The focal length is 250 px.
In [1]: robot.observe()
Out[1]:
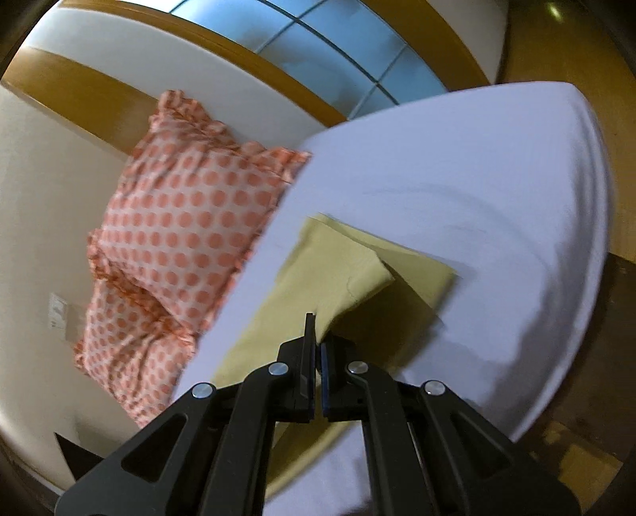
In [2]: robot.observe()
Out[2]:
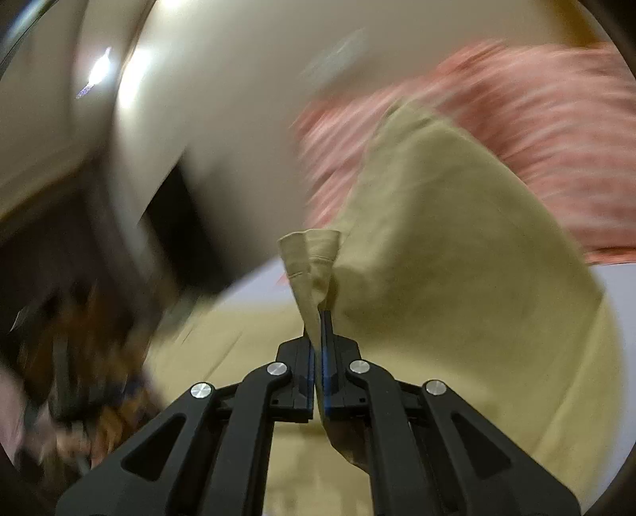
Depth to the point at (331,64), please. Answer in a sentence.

The point at (331,64) is at a depth of 48.6 cm.

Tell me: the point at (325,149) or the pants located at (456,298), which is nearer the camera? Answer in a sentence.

Of the point at (325,149) and the pants located at (456,298), the lower depth value goes to the pants located at (456,298).

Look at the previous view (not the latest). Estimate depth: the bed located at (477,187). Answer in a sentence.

The image puts the bed located at (477,187) at a depth of 11.1 cm.

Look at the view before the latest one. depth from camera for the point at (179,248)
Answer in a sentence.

The z-distance from the camera to the point at (179,248) is 39.5 cm.

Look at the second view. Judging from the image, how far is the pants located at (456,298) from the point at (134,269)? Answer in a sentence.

The direct distance between the pants located at (456,298) and the point at (134,269) works out to 262.3 cm.

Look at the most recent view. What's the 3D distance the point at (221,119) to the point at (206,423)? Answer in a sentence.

A string stretched from the point at (221,119) to the point at (206,423) would measure 102.1 cm.

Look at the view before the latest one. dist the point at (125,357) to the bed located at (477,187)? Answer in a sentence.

The point at (125,357) and the bed located at (477,187) sit about 79.7 cm from each other.

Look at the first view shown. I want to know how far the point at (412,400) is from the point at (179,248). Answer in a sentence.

A straight line from the point at (412,400) to the point at (179,248) would be 43.7 cm long.

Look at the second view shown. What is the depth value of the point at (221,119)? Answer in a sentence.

The point at (221,119) lies at roughly 80.4 cm from the camera.

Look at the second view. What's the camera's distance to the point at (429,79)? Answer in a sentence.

Along the camera's viewing axis, the point at (429,79) is 35.0 cm out.

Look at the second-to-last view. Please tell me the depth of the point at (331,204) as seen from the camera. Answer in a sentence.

Along the camera's viewing axis, the point at (331,204) is 25.2 cm out.

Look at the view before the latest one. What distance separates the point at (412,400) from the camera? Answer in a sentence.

The estimated depth of the point at (412,400) from the camera is 6.8 cm.

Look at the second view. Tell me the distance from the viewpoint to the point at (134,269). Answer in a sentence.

From where the picture was taken, the point at (134,269) is about 193.8 cm away.

